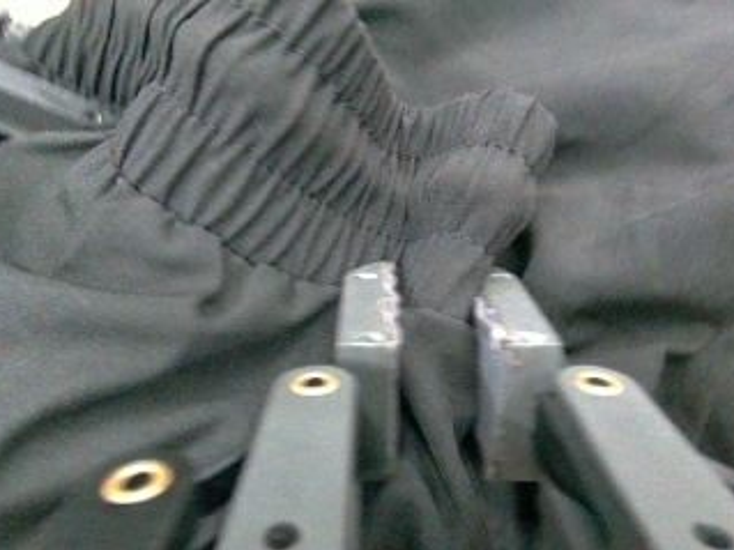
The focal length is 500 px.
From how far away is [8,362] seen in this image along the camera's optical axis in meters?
0.089

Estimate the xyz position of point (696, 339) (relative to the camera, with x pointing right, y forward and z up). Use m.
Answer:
(0.090, 0.133, -0.018)

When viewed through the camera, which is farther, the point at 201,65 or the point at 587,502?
the point at 201,65

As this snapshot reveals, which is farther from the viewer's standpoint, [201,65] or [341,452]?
[201,65]

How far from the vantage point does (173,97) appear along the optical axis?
10.8 centimetres

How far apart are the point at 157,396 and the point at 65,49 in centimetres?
9.2

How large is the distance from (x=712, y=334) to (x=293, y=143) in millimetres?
122

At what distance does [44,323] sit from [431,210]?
8.2 centimetres

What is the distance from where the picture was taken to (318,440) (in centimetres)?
6.0

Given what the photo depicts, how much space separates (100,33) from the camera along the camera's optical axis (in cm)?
12.6

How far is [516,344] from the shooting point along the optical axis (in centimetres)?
7.6

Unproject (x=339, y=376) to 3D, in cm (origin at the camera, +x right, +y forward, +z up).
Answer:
(-0.4, 7.3, -1.5)

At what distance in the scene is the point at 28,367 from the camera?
0.293 ft

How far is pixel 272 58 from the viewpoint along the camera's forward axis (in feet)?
0.335

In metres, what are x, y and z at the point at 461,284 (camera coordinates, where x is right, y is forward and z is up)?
(0.019, 0.101, -0.002)

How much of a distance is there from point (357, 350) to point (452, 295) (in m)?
0.030

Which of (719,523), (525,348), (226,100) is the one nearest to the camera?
(719,523)

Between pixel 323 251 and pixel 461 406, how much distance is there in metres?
0.051

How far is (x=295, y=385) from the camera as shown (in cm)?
7.2

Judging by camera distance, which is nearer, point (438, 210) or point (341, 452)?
point (341, 452)

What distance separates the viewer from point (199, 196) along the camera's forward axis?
0.110 metres

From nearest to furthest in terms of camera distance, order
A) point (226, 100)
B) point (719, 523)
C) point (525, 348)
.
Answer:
point (719, 523)
point (525, 348)
point (226, 100)

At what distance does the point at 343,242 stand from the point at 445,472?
6.1 centimetres
